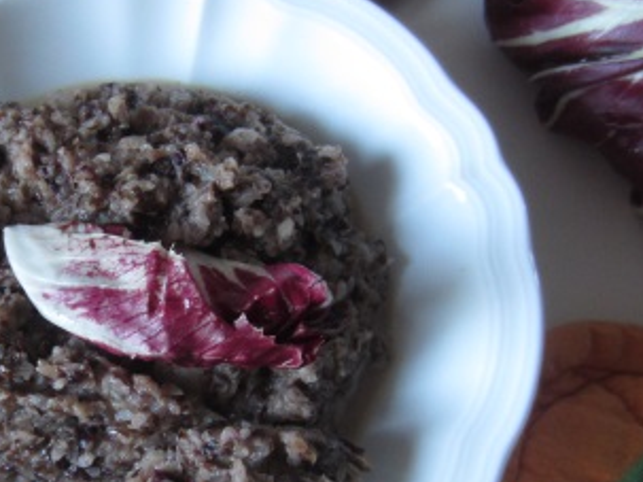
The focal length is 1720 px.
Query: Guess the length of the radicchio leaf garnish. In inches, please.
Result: 3.0 inches
